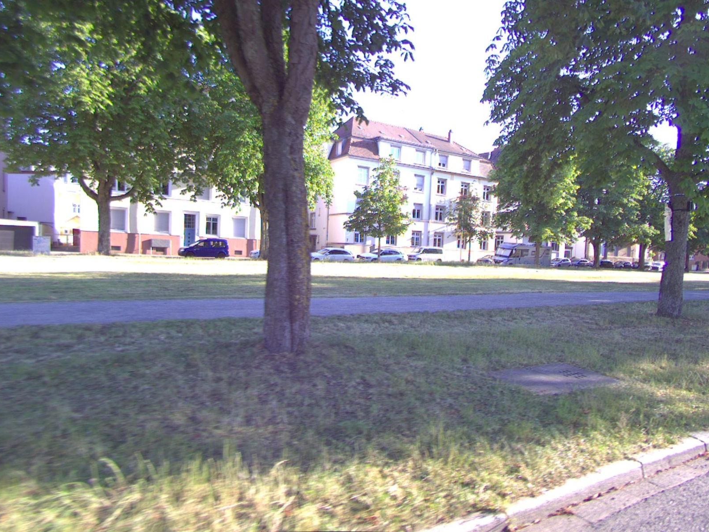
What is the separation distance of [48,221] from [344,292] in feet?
163

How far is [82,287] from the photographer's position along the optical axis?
979 cm

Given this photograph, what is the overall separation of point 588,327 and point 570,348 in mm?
1961

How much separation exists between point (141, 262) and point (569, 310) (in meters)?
17.7

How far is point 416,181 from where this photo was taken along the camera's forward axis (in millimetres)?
54306

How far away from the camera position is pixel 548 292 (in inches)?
520

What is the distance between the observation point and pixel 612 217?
162ft

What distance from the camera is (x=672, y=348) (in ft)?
23.1

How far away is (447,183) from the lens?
5681 cm

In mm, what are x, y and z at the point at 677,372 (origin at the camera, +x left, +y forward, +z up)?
(-4179, 5804, -1329)

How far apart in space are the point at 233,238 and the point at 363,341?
39.0m

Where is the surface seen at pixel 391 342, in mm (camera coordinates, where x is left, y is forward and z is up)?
(-504, 5983, -1012)

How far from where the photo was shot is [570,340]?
23.6 feet

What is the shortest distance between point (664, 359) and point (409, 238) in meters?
48.2

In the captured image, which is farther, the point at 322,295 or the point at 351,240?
the point at 351,240

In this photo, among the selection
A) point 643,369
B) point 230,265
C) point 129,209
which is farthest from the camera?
point 129,209

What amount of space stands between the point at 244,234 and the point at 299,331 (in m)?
39.7

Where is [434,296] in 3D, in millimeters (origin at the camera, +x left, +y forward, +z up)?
(-1947, 10800, -720)

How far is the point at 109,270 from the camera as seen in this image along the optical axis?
1460cm

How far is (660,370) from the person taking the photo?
5.83 m

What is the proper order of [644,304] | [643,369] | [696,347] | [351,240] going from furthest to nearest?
1. [351,240]
2. [644,304]
3. [696,347]
4. [643,369]

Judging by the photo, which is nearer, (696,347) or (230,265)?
(696,347)
